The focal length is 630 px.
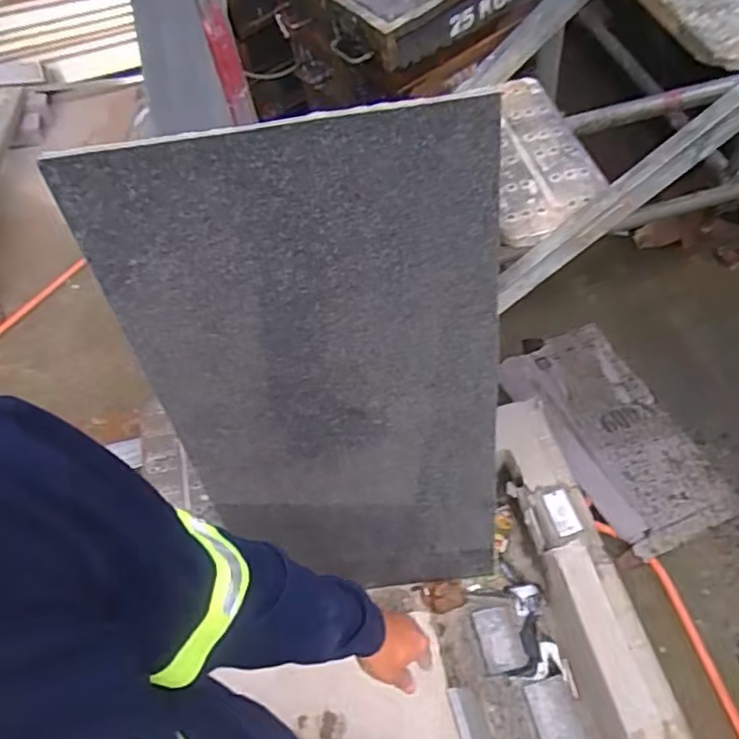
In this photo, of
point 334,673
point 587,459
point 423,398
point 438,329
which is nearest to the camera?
point 438,329

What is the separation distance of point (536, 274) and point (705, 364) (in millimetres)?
1085

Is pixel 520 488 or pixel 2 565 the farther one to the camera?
pixel 520 488

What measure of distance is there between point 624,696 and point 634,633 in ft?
0.416

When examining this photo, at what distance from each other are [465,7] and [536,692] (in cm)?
155.1

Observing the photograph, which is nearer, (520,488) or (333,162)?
(333,162)

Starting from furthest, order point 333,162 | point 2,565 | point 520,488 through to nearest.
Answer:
point 520,488 > point 333,162 > point 2,565

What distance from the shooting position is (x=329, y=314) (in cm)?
102.0

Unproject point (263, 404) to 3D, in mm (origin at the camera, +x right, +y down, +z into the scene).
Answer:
(-192, 63, 1152)

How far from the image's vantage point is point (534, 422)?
162.6 centimetres

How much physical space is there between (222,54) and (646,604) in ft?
4.994

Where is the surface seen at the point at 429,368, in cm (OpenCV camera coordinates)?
(10.6, -0.2, 110.8)

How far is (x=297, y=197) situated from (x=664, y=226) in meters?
1.674

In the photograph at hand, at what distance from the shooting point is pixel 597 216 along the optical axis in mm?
945

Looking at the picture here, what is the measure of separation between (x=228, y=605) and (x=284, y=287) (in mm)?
634

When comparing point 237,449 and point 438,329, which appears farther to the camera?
point 237,449

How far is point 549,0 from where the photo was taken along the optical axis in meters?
1.138

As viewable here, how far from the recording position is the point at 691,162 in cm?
88.9

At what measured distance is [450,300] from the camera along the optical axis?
100.6cm

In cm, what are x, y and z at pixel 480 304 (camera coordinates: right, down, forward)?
(17.7, -10.5, 101.2)

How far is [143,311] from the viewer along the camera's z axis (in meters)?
1.007

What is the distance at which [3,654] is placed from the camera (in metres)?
0.220

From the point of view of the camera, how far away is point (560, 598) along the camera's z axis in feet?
4.987
